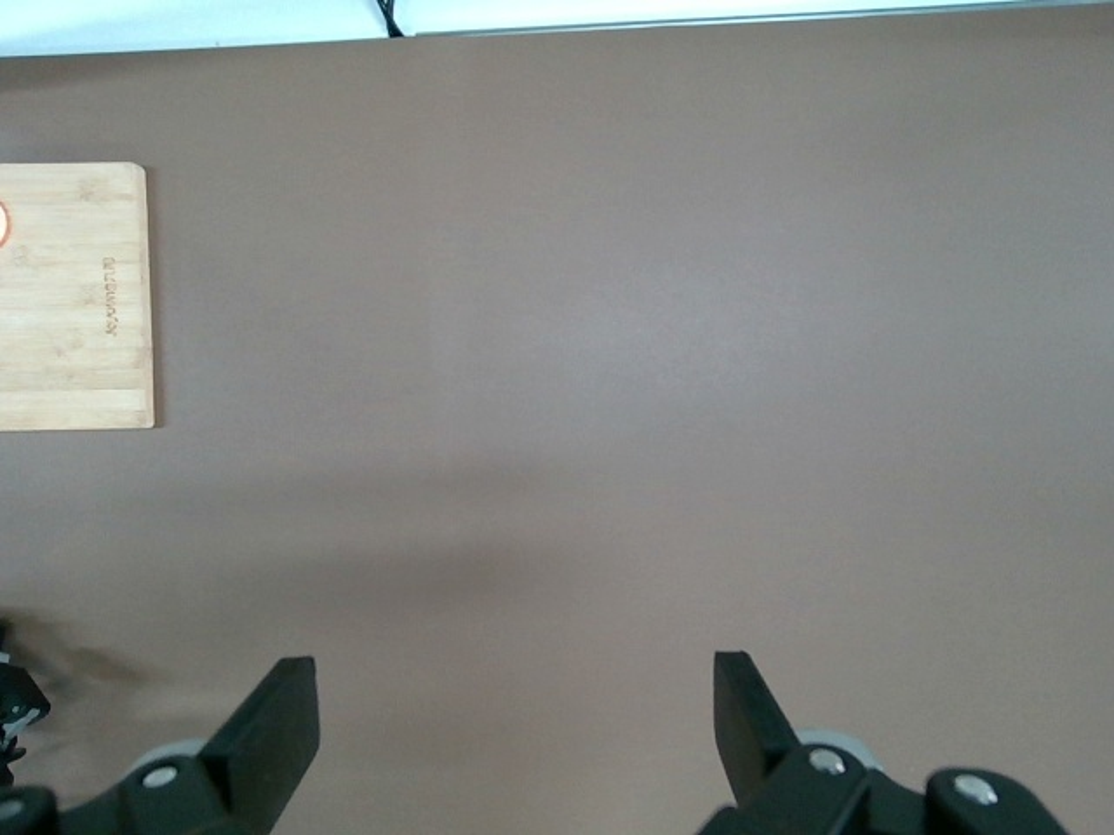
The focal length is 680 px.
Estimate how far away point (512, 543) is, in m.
0.62
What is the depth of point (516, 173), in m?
0.61
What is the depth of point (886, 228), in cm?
61.2
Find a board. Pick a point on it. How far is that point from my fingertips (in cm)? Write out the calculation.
Where the fingertips would meet: pixel (517, 665), depth ≈ 16.4 cm
Board: pixel (75, 270), depth ≈ 60.3 cm
Ahead = object depth − fingertip depth = 60.3 − 16.4 = 43.9 cm
Right of the fingertips ≈ -42.8 cm
Down from the fingertips ≈ -19.5 cm
Distance = √(ahead² + right² + down²) = √(43.9² + (-42.8)² + (-19.5)²) = 64.3 cm
